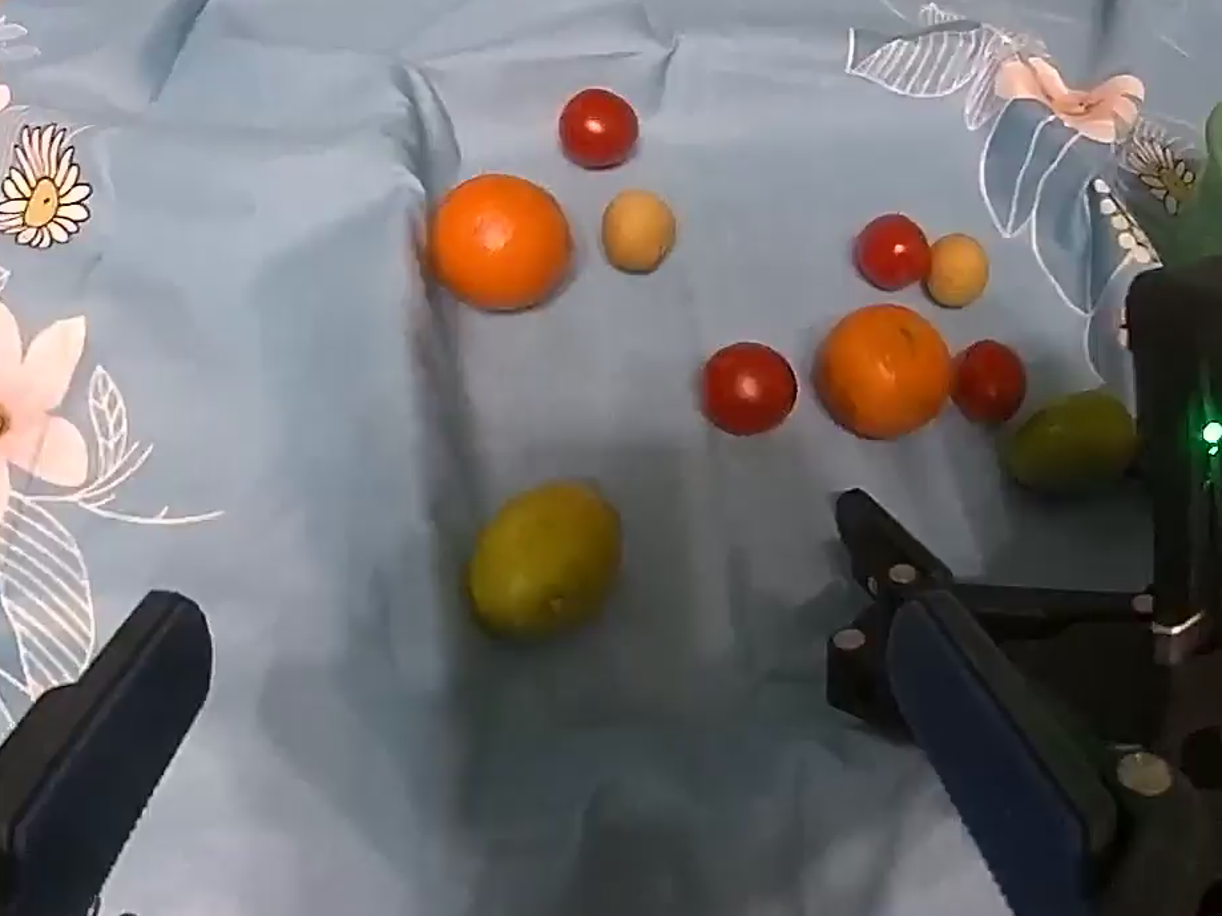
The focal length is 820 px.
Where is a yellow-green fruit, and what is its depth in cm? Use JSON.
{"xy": [545, 557], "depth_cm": 19.0}
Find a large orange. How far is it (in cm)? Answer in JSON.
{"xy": [501, 239], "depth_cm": 25.1}
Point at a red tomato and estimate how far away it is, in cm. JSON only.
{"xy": [745, 383], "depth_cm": 23.4}
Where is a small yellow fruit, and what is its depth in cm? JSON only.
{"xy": [634, 221], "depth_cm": 26.8}
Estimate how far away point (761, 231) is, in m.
0.299
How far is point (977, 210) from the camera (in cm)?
31.1
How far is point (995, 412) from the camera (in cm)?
23.6
